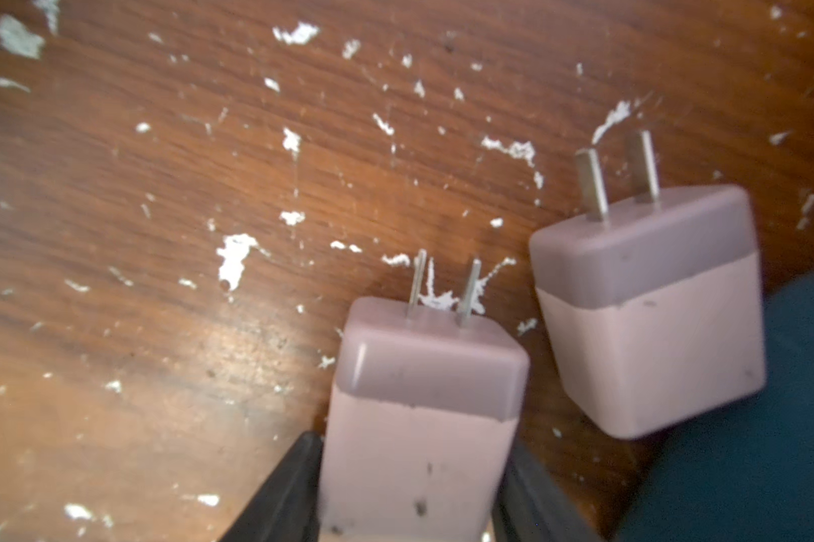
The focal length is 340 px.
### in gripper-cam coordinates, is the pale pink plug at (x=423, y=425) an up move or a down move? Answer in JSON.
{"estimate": "up"}

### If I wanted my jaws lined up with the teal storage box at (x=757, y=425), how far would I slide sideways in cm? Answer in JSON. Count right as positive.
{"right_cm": 8.2}

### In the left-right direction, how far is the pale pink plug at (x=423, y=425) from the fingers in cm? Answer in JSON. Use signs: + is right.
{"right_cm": 0.6}

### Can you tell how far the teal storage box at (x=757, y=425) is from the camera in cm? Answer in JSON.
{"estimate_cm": 7.7}

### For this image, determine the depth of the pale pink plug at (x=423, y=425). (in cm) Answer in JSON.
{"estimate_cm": 7.6}

